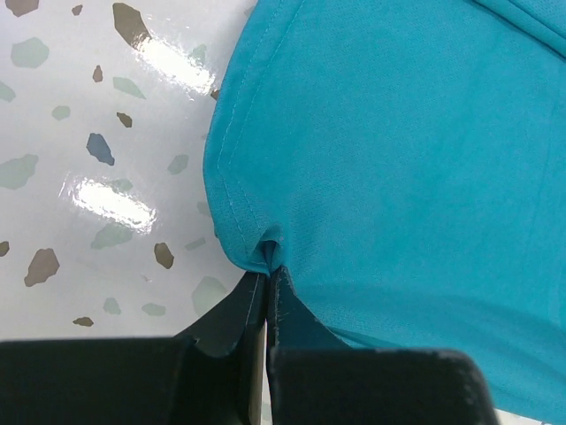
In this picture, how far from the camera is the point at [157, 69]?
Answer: The camera is 0.156 meters from the point at [157, 69].
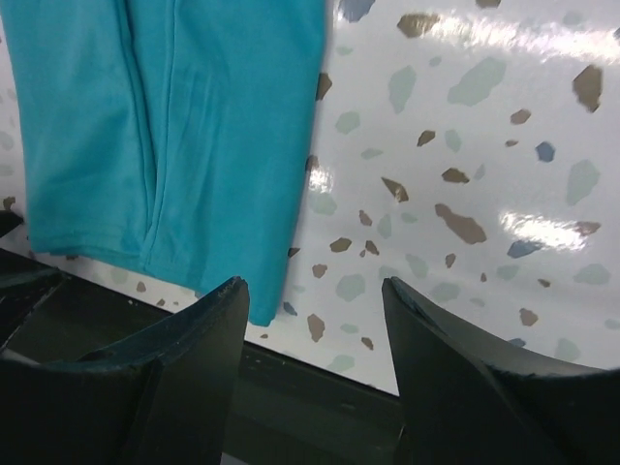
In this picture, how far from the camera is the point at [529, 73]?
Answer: The camera is 0.171 meters from the point at [529, 73].
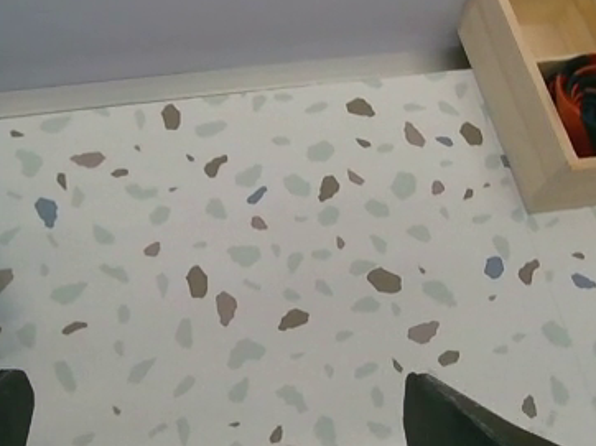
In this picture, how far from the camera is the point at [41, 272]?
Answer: The camera is 0.365 meters from the point at [41, 272].
